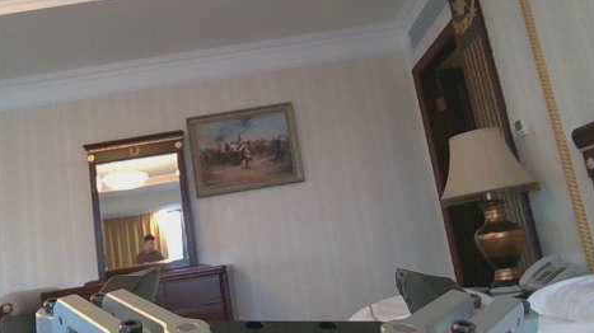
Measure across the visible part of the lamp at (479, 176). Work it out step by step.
Real size ≈ 55.6 cm
Edge pixels: (453, 136), (523, 245)
Apparent size = √((523 - 453)² + (245 - 136)²) = 130 px
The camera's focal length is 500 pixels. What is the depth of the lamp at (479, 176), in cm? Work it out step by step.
Distance = focal length · real size / apparent size = 500 · 55.6 / 130 = 213.8 cm
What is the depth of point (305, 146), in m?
3.483
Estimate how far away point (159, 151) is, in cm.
346.1
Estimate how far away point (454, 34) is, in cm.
275.9
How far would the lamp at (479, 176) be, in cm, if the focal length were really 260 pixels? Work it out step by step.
Distance = focal length · real size / apparent size = 260 · 55.6 / 130 = 111.2 cm
